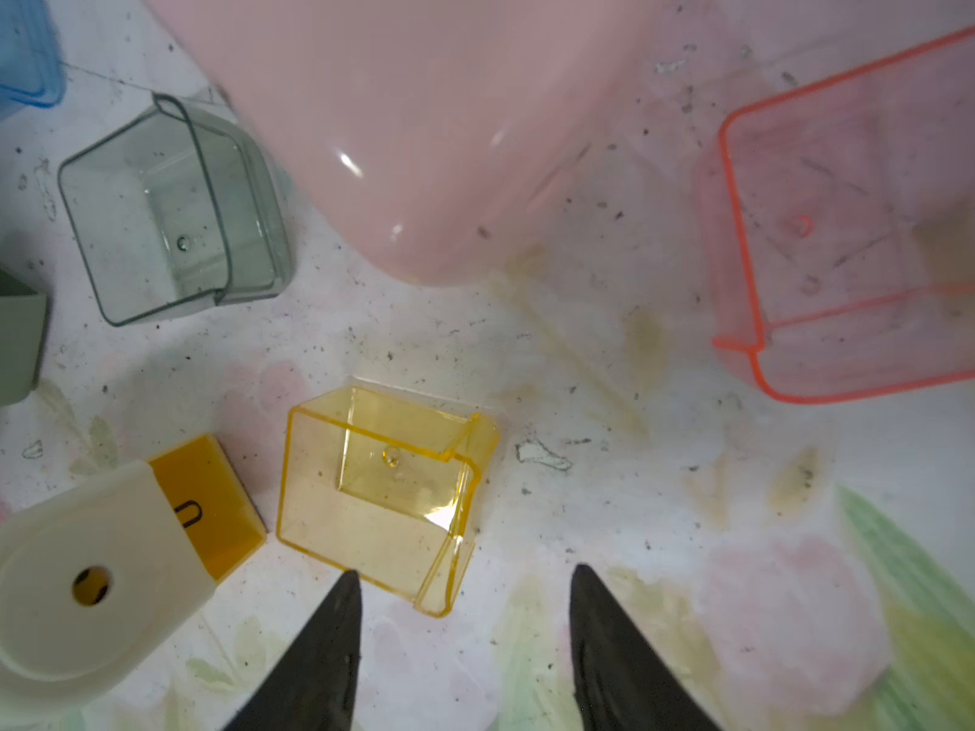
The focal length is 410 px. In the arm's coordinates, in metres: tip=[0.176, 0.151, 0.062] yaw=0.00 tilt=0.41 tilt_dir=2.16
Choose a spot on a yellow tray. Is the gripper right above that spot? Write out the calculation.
Yellow tray: at (382, 499)
Where the gripper would land: (497, 496)
Gap right in the image: about -0.043 m
Gap up in the image: about -0.006 m
Image right, in the arm's axes = (cos(yaw), sin(yaw)) = (cos(0.00), sin(0.00)) = (1.000, 0.000)
Image up, in the arm's axes = (-sin(yaw), cos(yaw)) = (0.000, 1.000)
Move = gap right * image right + gap up * image up = -0.043 * (1.000, 0.000) + (-0.006) * (0.000, 1.000) = (-0.043, -0.006) m
Target = tip + move = (0.176, 0.151) + (-0.043, -0.006) = (0.133, 0.145) m
Distance to move = sqrt((-0.043)^2 + (-0.006)^2) = 0.043 m
Lined up (within 0.02 m)? 0.043 >= 0.02, so no
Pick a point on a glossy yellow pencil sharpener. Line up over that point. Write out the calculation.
Glossy yellow pencil sharpener: at (59, 596)
Where the gripper would land: (497, 496)
Gap right in the image: about -0.092 m
Gap up in the image: about -0.003 m
Image right, in the arm's axes = (cos(yaw), sin(yaw)) = (cos(0.00), sin(0.00)) = (1.000, 0.000)
Image up, in the arm's axes = (-sin(yaw), cos(yaw)) = (0.000, 1.000)
Move = gap right * image right + gap up * image up = -0.092 * (1.000, 0.000) + (-0.003) * (0.000, 1.000) = (-0.092, -0.003) m
Target = tip + move = (0.176, 0.151) + (-0.092, -0.003) = (0.084, 0.148) m
Distance to move = sqrt((-0.092)^2 + (-0.003)^2) = 0.092 m
Lined up before moving (within 0.02 m)? 0.092 >= 0.02, so no
